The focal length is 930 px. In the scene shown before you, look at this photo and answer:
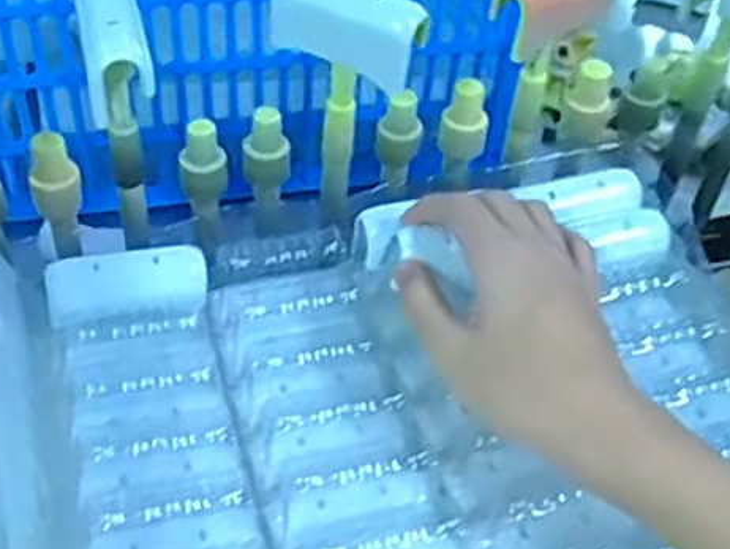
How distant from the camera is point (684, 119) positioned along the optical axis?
23.55 inches

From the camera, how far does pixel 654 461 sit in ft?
1.163

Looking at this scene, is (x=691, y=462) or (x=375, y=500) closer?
(x=691, y=462)

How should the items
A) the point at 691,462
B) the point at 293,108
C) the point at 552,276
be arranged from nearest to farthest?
1. the point at 691,462
2. the point at 552,276
3. the point at 293,108

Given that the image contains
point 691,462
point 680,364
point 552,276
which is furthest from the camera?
point 680,364

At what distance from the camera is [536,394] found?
0.384m

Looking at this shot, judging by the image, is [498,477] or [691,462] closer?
[691,462]

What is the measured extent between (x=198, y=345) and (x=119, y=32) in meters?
0.156

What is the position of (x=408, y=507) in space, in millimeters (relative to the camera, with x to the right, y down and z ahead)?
(19, 102, 416)

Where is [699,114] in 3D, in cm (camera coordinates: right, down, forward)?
(20.8, -10.0, 59.2)

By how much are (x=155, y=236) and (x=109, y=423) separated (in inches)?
5.33

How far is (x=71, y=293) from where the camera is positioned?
439 millimetres

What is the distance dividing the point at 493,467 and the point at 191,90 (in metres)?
0.368

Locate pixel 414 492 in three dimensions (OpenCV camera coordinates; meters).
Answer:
(0.022, 0.096, 0.421)

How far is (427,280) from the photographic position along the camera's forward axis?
1.401ft

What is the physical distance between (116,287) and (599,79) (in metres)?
0.301

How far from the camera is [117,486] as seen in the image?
1.338ft

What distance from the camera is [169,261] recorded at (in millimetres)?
458

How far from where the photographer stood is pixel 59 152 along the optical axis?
0.461 m

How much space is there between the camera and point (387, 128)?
1.706 feet

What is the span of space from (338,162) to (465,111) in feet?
0.251

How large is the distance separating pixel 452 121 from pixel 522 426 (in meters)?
0.206

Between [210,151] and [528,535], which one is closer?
[528,535]
